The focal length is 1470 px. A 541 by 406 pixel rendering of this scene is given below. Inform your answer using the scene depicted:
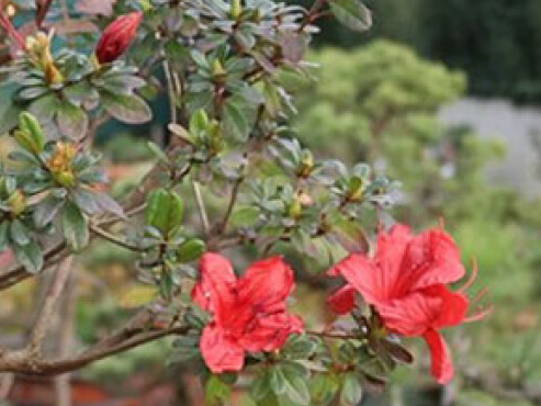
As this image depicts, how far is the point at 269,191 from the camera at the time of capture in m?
1.02

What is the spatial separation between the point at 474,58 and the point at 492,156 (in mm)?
2508

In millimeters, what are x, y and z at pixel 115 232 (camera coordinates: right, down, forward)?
(-107, 20, 1018)

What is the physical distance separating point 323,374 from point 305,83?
0.76ft

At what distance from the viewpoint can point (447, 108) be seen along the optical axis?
720 centimetres

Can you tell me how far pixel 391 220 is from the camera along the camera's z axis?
1.06m

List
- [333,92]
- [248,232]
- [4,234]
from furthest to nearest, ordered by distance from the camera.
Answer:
[333,92]
[248,232]
[4,234]

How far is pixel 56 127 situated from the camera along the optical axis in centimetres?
90

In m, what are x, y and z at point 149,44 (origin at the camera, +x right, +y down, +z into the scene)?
(-0.09, -0.11, 1.04)

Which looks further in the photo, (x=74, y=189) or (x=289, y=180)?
(x=289, y=180)

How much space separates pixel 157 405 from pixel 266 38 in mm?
2178

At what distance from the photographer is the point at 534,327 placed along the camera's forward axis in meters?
2.52

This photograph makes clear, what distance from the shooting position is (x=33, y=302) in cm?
357

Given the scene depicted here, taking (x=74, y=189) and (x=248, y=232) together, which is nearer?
(x=74, y=189)

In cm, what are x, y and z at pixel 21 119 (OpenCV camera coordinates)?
(-15, -5, 88)

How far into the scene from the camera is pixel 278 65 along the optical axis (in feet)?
3.37

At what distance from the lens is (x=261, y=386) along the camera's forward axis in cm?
91

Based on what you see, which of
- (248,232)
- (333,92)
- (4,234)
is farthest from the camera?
(333,92)

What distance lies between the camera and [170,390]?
3123mm

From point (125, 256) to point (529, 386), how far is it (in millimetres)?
660

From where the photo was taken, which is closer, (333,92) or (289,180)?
(289,180)

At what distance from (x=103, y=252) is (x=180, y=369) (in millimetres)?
278

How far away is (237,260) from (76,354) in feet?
9.82
